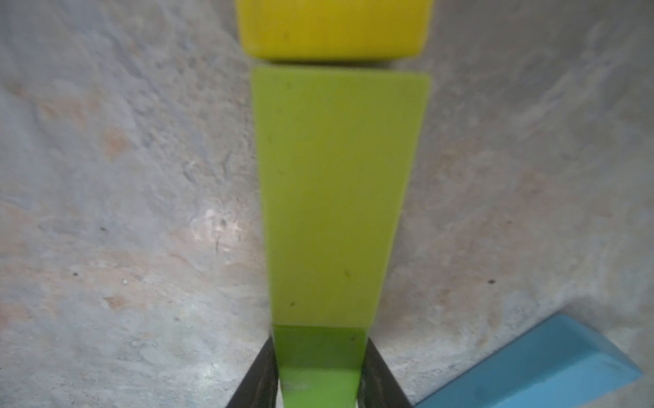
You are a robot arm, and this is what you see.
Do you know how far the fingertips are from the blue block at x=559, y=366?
8.5 centimeters
